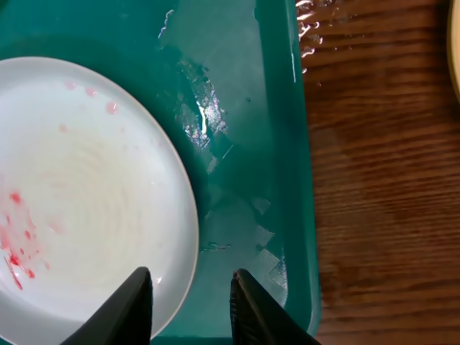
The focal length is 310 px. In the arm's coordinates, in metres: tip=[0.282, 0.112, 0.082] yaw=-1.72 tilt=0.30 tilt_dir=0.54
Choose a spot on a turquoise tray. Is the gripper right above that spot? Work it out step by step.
Turquoise tray: at (199, 56)
Where the gripper would land: (219, 203)
Error right in the picture ≈ -0.012 m
Error up in the picture ≈ 0.080 m
Picture right, in the arm's axes = (cos(yaw), sin(yaw)) = (cos(-1.72), sin(-1.72)) = (-0.149, -0.989)
Picture up, in the arm's axes = (-sin(yaw), cos(yaw)) = (0.989, -0.149)
Move = error right * picture right + error up * picture up = -0.012 * (-0.149, -0.989) + 0.080 * (0.989, -0.149) = (0.081, 0.000) m
New position = tip + move = (0.282, 0.112) + (0.081, 0.000) = (0.363, 0.112) m
Length of the move = sqrt(0.081^2 + 0.000^2) = 0.081 m
Lined up (within 0.02 m)? 0.081 >= 0.02, so no
